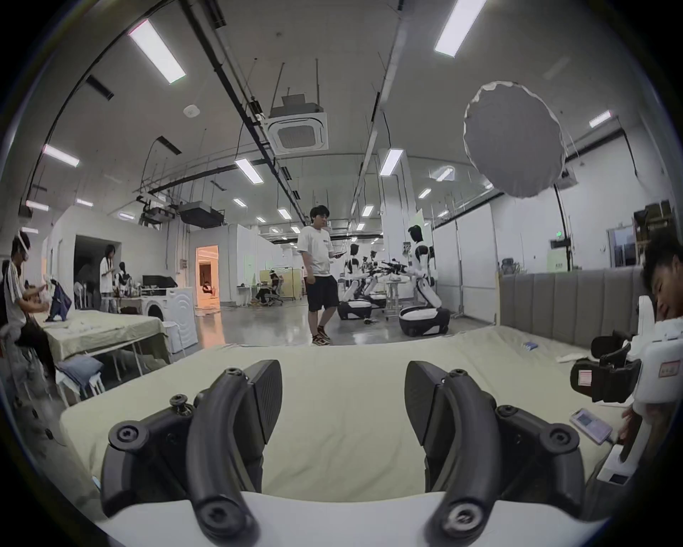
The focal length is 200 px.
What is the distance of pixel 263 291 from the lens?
6871 millimetres

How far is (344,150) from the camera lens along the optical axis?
6.114 metres

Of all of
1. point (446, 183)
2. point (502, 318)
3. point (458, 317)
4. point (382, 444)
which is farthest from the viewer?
point (446, 183)

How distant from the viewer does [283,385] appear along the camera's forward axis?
667mm

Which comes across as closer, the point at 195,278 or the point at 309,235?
the point at 309,235

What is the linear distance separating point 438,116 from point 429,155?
87.60 inches

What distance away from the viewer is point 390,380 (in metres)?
0.676

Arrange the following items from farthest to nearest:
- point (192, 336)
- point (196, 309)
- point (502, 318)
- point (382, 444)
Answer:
point (196, 309) → point (192, 336) → point (502, 318) → point (382, 444)

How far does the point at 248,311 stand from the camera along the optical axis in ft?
18.805

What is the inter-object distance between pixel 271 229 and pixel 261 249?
96.1 cm

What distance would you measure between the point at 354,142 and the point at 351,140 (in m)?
0.151

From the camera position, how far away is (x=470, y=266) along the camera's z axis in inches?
117.17

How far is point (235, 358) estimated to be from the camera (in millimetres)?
926

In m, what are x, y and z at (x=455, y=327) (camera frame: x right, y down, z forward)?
(1.736, 0.809, 2.710)

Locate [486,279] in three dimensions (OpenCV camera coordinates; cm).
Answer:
(219.7, 6.4, 255.9)

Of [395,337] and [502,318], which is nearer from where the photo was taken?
[502,318]

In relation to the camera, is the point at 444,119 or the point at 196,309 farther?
the point at 196,309

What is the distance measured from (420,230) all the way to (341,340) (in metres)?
1.955

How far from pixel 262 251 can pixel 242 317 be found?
418.4cm

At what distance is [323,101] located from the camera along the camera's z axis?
12.538 feet

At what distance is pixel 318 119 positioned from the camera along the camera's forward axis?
2511mm

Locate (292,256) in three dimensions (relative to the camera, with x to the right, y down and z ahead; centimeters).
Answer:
(-208.9, -76.4, 847.4)

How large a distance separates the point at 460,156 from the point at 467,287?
19.847 ft
